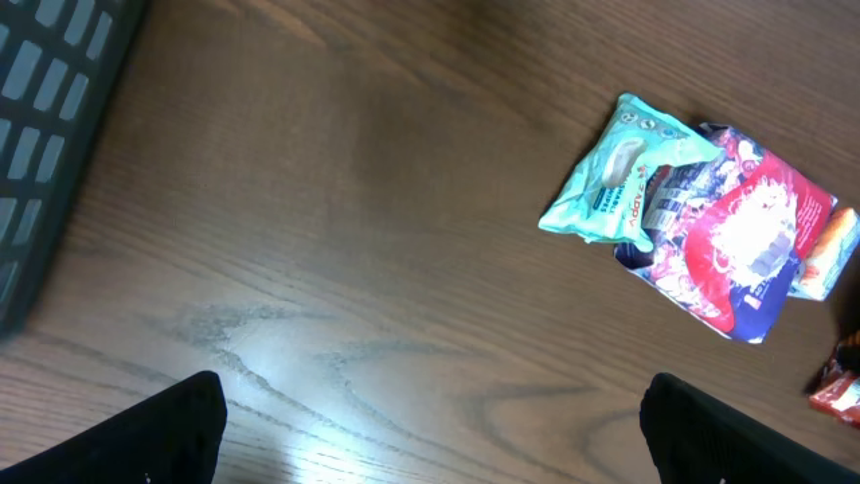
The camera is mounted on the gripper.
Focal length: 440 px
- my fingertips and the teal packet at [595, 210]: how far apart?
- 25.6 centimetres
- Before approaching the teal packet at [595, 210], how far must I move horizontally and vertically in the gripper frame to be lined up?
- 11.8 centimetres right, 4.5 centimetres down
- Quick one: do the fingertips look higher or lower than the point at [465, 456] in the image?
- higher
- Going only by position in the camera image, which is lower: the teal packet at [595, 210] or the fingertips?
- the fingertips
